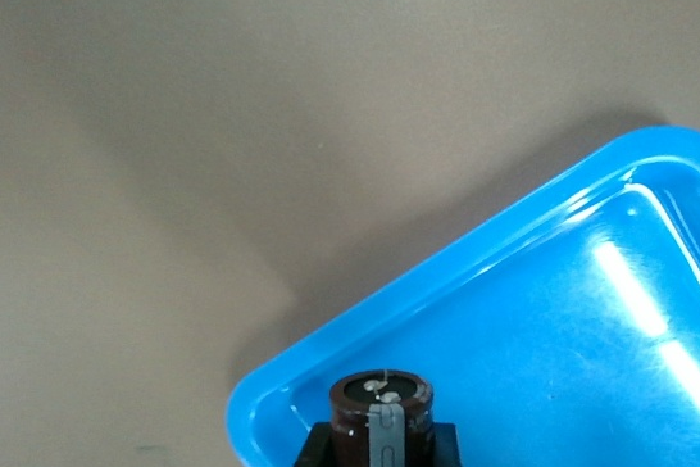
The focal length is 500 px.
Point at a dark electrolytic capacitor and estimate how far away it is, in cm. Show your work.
Position in the image: (380, 420)
Edge pixels: (338, 465), (433, 463)
Size in pixels = sqrt((433 - 338)**2 + (465 - 463)**2) = 95 px
Physical size ~ 2.6 cm
Depth = focal length * physical size / size in pixels = 500 * 2.6 / 95 = 13.7 cm
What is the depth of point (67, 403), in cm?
29.3
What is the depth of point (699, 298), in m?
0.232
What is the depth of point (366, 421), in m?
0.130
